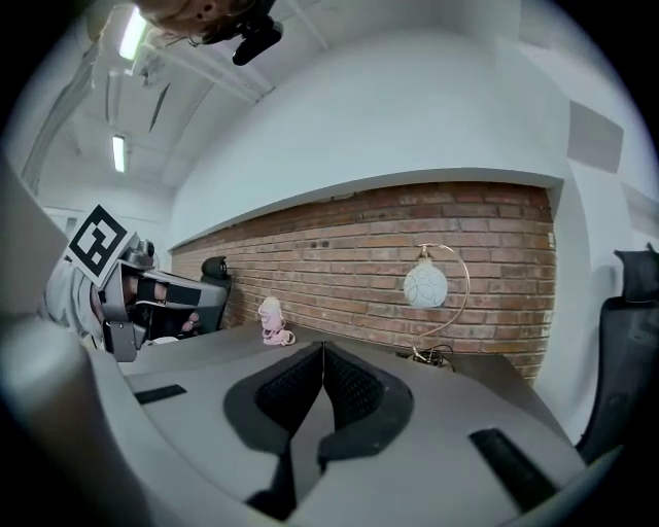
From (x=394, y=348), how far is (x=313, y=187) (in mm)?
762

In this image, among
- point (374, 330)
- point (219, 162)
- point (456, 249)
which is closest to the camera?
point (456, 249)

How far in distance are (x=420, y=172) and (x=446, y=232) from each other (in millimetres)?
246

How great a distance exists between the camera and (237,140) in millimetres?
1056

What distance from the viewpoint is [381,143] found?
0.494 m

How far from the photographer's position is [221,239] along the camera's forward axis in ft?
4.417

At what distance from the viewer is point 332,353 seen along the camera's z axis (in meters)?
0.097

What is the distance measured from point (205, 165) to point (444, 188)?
236.7 centimetres

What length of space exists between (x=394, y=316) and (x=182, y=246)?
11.139ft

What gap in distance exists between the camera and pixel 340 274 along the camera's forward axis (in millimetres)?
725

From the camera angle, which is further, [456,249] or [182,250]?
[182,250]

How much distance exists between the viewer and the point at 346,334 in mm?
694

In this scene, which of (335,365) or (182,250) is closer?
(335,365)

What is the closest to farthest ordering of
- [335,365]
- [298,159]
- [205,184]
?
[335,365], [298,159], [205,184]

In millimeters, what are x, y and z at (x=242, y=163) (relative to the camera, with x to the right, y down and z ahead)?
(-622, -774, 962)

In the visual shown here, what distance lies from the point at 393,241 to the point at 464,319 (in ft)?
1.379

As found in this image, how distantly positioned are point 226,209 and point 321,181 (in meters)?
0.855

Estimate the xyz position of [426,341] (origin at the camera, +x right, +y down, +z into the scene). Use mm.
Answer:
(403, 299, 521)

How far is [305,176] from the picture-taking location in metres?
0.666

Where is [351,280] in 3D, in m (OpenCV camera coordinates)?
(0.118, 0.065, 0.696)

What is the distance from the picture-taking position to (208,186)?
4.202 ft

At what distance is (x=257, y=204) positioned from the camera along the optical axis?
2.728 feet
